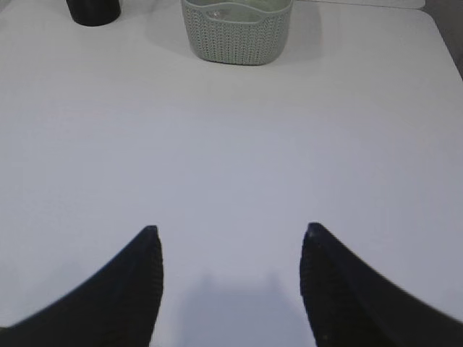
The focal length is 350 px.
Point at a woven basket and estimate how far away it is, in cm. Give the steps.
Position in the image: (236, 11)
Endpoints: (187, 32), (288, 32)
Size in pixels = 288 - 187 = 101 px
Real size ≈ 14.2 cm
Depth = focal length * real size / size in pixels = 350 * 14.2 / 101 = 49.2 cm
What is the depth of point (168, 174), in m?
0.40
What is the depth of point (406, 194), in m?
0.40
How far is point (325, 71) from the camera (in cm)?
52.2
